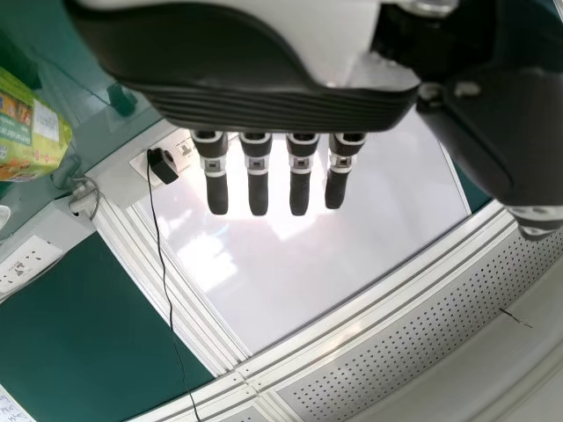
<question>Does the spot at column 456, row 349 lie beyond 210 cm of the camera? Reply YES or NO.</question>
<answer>NO.</answer>
